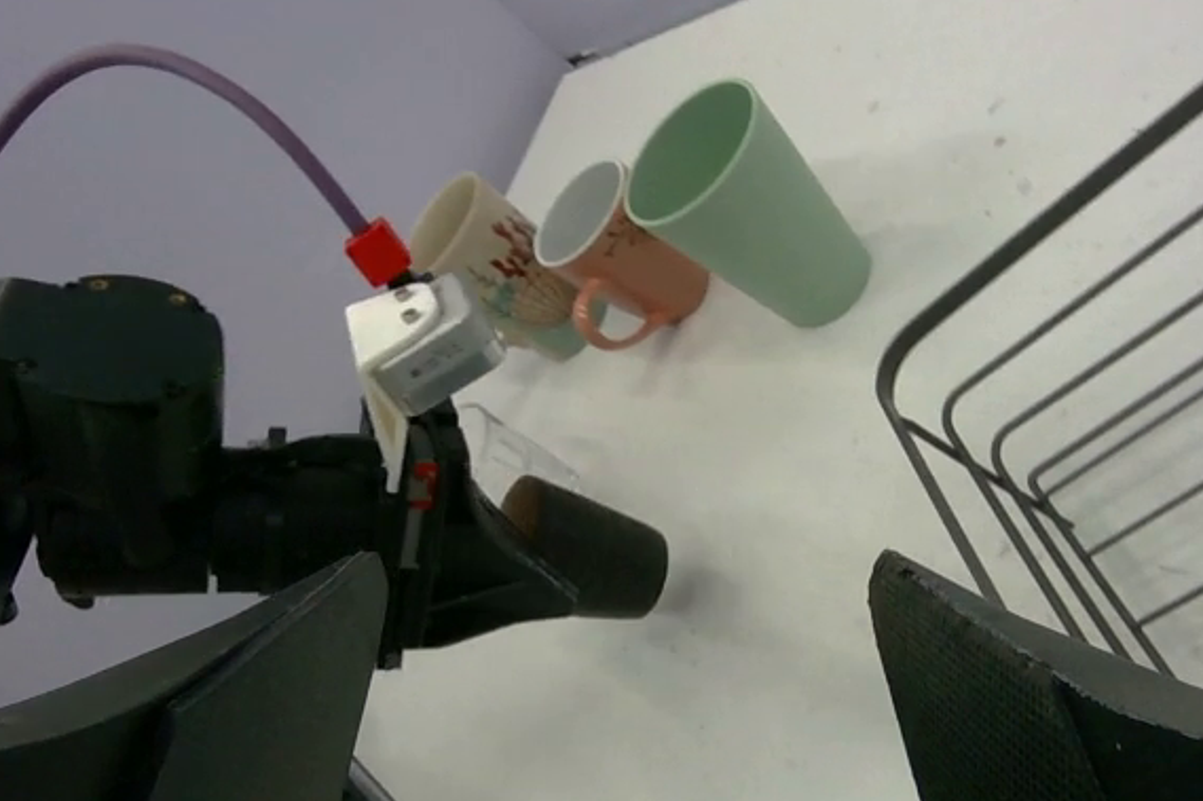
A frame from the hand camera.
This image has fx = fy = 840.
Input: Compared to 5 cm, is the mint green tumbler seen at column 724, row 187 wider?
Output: Yep
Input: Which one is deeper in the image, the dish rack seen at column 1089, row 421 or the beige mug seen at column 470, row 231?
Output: It would be the beige mug.
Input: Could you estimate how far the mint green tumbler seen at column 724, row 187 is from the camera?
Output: Depth: 38.5 cm.
